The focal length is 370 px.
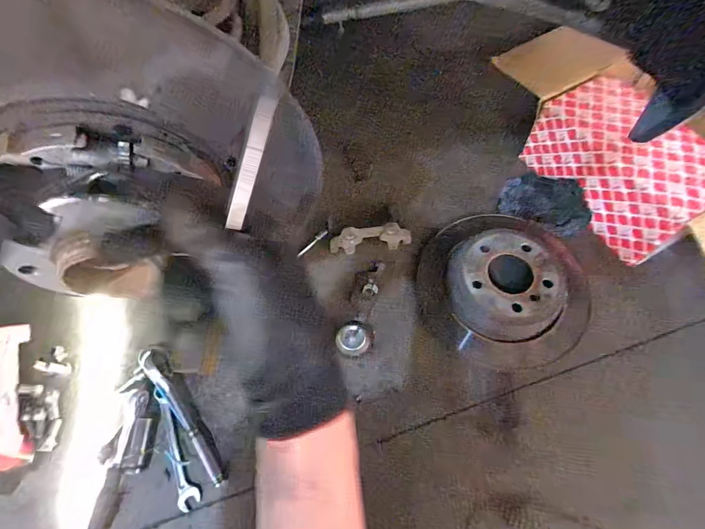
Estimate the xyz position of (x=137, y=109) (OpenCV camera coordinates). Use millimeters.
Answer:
(-153, -111, 267)

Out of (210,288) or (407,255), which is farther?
(407,255)

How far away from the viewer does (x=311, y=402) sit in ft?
0.694

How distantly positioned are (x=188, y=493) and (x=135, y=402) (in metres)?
0.166

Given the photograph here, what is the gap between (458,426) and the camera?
601 mm

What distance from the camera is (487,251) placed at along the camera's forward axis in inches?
25.84

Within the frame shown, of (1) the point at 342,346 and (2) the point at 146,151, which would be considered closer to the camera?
(2) the point at 146,151

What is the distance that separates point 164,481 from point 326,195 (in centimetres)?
61.1

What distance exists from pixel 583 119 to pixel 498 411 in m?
0.529

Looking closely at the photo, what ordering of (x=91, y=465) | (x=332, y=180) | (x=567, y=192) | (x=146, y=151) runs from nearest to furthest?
(x=146, y=151)
(x=91, y=465)
(x=567, y=192)
(x=332, y=180)

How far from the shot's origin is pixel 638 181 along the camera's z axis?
61.1 cm

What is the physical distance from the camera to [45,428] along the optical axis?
2.002ft

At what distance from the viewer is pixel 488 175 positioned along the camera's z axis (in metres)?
0.802

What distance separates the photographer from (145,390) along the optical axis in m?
0.615

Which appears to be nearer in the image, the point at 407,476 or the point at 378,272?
the point at 407,476

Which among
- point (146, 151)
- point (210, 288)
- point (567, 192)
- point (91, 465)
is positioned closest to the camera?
point (210, 288)

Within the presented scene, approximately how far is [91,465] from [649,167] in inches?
39.89

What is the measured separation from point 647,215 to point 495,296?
303mm

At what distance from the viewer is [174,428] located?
597 mm

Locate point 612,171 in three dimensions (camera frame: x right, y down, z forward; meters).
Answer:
(0.443, -0.159, 0.638)

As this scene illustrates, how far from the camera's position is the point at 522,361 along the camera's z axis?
2.224 feet

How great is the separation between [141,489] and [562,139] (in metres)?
0.933

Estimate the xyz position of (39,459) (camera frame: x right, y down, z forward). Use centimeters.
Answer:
(-49.8, 31.1, 59.5)
